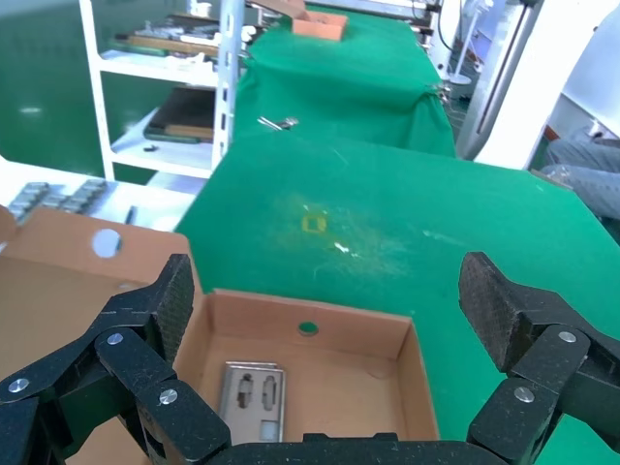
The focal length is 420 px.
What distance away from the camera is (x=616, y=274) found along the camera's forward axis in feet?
1.76

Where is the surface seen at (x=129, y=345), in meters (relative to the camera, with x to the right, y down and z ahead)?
(-0.045, 0.028, 0.102)

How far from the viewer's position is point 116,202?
27.00 inches

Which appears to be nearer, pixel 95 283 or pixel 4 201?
pixel 95 283

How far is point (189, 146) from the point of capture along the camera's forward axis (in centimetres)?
156.5

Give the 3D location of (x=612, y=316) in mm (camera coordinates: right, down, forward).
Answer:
(334, 93, 472)

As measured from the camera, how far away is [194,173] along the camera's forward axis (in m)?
1.45

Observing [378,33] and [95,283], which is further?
[378,33]

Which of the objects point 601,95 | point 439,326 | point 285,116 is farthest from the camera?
point 601,95

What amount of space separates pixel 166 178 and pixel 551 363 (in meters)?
1.68

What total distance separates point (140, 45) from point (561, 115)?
3013 mm

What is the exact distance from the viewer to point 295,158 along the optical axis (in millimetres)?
674

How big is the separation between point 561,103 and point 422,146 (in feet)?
8.63

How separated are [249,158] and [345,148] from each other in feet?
0.58

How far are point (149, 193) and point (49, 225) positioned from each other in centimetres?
38.9

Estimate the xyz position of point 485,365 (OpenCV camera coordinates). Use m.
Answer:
(0.162, 0.123, 0.390)

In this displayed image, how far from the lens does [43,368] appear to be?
9.5 centimetres

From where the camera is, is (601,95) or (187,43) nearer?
(187,43)

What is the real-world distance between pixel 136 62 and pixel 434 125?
2.979ft

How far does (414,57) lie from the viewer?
4.540 feet

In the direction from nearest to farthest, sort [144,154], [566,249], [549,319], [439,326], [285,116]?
1. [549,319]
2. [439,326]
3. [566,249]
4. [285,116]
5. [144,154]

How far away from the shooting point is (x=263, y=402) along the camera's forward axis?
0.32 meters

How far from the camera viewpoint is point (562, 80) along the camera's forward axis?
60.48 inches
